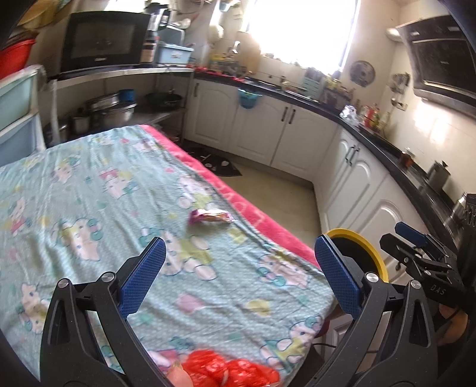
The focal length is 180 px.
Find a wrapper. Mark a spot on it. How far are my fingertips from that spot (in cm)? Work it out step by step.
Where the fingertips would meet: at (237, 237), depth ≈ 13.1 cm
Wrapper: at (210, 216), depth ≈ 33.2 cm
Ahead = object depth − fingertip depth = 33.2 − 13.1 = 20.1 cm
Right of the fingertips ≈ -4.9 cm
Down from the fingertips ≈ 1.4 cm
Distance = √(ahead² + right² + down²) = √(20.1² + (-4.9)² + 1.4²) = 20.7 cm
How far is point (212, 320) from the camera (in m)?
0.200
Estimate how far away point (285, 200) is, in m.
1.453
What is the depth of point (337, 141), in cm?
124.8
